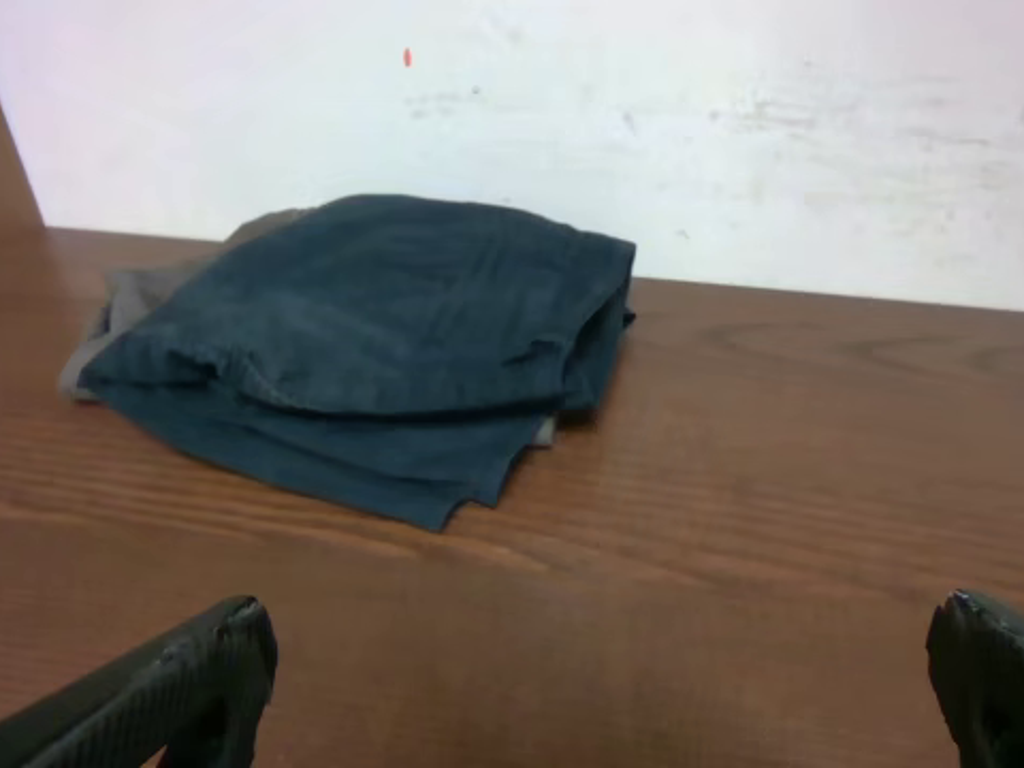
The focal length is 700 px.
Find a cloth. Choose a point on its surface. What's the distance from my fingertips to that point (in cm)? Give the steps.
Where the fingertips would meet: at (598, 630), depth ≈ 9.5 cm
Cloth: at (355, 365), depth ≈ 36.1 cm
Forward = object depth − fingertip depth = 36.1 − 9.5 = 26.6 cm
Right of the fingertips ≈ -12.9 cm
Down from the fingertips ≈ -4.4 cm
Distance = √(forward² + right² + down²) = √(26.6² + (-12.9)² + (-4.4)²) = 29.9 cm
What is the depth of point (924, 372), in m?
0.495
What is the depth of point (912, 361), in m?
0.506
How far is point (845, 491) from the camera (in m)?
0.376
